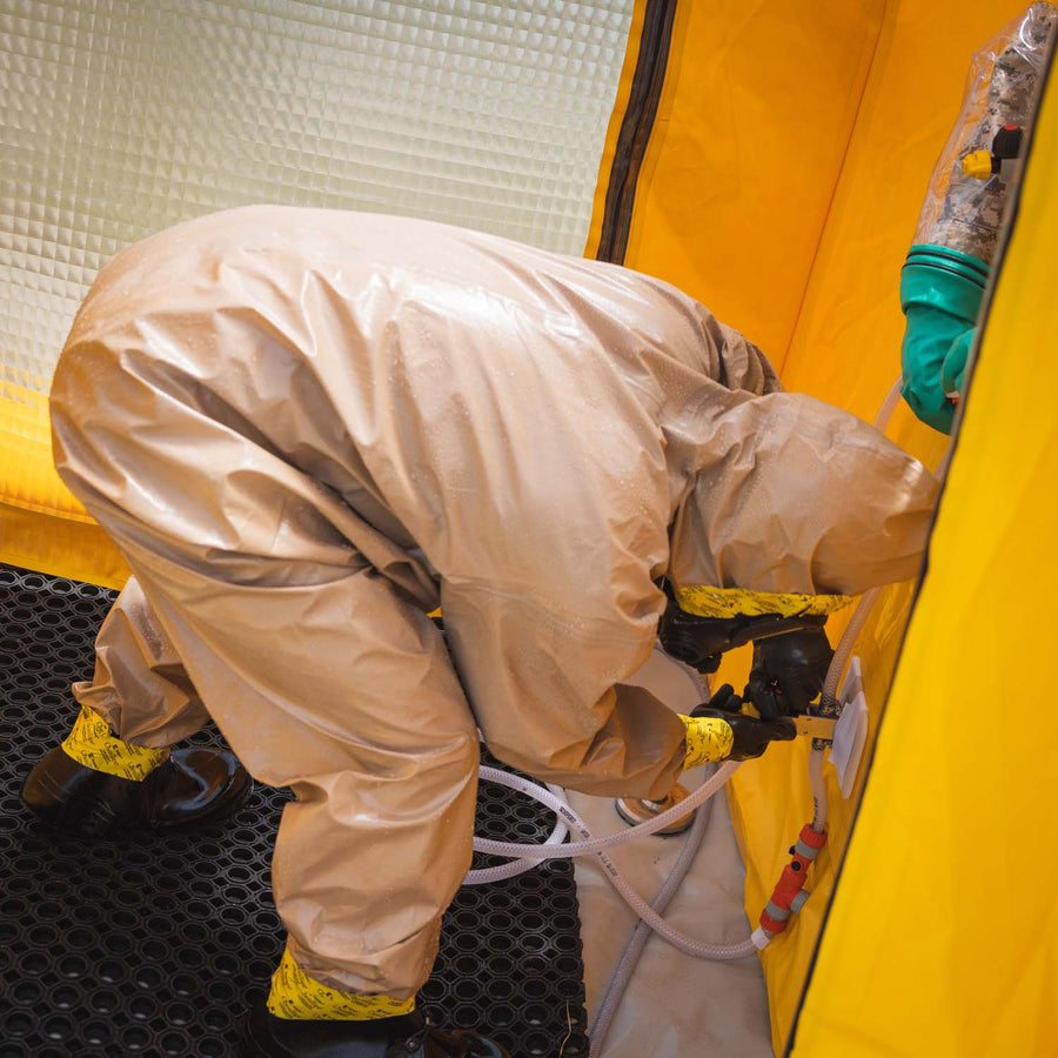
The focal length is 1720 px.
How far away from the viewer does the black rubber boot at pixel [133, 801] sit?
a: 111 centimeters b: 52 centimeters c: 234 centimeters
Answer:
c
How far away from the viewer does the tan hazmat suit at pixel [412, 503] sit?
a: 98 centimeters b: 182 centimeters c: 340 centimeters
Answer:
b
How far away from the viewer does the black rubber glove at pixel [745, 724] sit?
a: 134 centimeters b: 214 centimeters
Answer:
b
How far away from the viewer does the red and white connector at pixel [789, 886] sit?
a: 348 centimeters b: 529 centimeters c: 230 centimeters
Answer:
c
